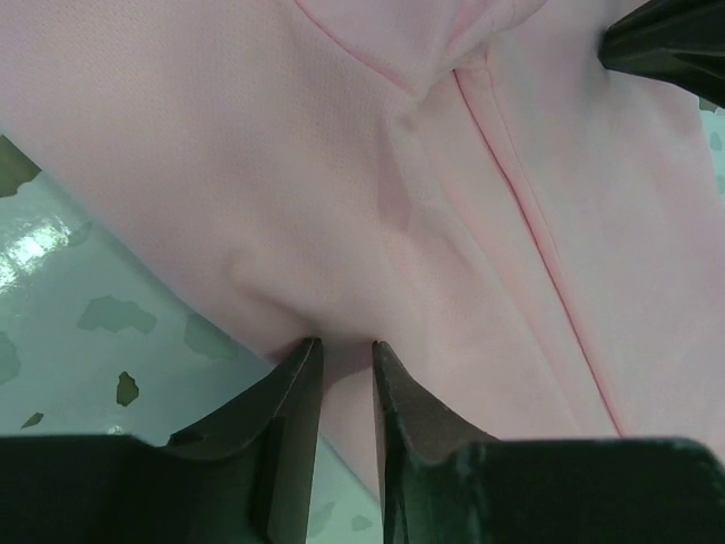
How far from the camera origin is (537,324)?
0.201m

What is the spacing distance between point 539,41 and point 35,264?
0.183 meters

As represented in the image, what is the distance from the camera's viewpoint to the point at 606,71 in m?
0.186

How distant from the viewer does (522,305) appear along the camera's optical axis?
0.635 feet

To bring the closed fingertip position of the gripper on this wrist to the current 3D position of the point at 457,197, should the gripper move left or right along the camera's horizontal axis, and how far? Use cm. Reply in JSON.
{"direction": "right", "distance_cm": 4.1}

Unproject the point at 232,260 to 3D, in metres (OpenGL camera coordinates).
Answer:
(-0.041, 0.005, -0.132)

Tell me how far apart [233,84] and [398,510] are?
0.369 ft

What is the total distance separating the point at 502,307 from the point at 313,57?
119mm

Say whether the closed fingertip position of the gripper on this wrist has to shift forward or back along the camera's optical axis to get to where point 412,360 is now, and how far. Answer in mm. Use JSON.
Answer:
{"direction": "forward", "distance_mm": 24}

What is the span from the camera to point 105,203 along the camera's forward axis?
115 mm

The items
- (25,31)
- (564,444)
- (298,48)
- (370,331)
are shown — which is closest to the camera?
(564,444)

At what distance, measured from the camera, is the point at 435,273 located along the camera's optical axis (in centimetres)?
16.8

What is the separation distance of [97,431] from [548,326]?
181mm

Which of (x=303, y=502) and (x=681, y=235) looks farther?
(x=681, y=235)

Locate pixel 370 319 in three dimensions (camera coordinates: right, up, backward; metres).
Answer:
(0.000, -0.015, -0.155)

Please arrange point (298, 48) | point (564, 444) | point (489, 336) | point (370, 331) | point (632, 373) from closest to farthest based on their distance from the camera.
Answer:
point (564, 444), point (298, 48), point (370, 331), point (489, 336), point (632, 373)

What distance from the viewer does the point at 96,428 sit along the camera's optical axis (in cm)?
12.8

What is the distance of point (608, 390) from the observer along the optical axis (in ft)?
0.769

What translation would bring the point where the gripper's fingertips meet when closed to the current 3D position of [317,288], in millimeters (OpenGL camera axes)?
(-9, 20, 4)

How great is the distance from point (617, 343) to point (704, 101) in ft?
0.430

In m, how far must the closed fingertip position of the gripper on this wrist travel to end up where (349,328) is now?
0.008

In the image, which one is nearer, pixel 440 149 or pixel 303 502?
pixel 303 502

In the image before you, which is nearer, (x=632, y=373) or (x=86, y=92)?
(x=86, y=92)

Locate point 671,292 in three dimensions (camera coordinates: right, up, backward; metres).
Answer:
(0.167, -0.010, -0.242)

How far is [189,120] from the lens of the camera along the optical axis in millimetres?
119

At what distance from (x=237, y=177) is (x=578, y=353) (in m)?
0.182

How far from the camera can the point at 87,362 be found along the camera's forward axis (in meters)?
0.124
